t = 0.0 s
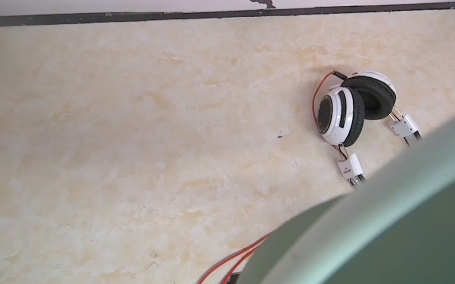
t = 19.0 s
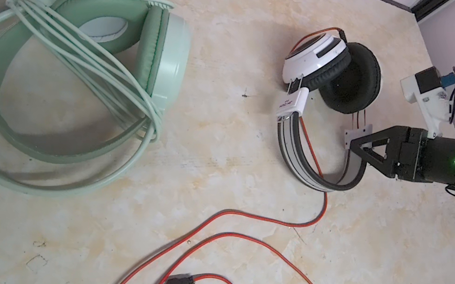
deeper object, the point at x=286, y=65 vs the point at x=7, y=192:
The point at x=286, y=65.
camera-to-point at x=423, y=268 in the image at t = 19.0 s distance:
51.4 centimeters.
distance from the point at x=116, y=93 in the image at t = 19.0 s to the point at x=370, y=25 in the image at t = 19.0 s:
58.2 centimeters.
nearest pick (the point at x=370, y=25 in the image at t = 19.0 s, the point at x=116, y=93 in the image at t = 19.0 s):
The point at x=116, y=93 in the image at t = 19.0 s.
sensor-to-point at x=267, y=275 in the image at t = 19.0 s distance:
37.7 centimeters.
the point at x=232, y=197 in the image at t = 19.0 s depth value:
38.9 centimeters.
